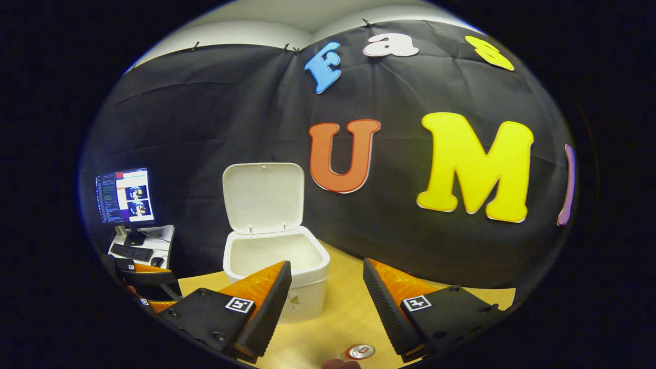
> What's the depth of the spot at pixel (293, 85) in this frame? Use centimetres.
The camera is 57.3 cm from the spot at pixel (293, 85).
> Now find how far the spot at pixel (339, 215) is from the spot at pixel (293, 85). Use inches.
I'd say 24.7 in.
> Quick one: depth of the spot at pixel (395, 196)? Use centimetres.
Its depth is about 43.6 cm.
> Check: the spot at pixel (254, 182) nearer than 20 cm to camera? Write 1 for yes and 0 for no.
0
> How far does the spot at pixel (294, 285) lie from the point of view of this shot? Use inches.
8.9 in.
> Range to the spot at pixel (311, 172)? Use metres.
I'd say 0.607 m.
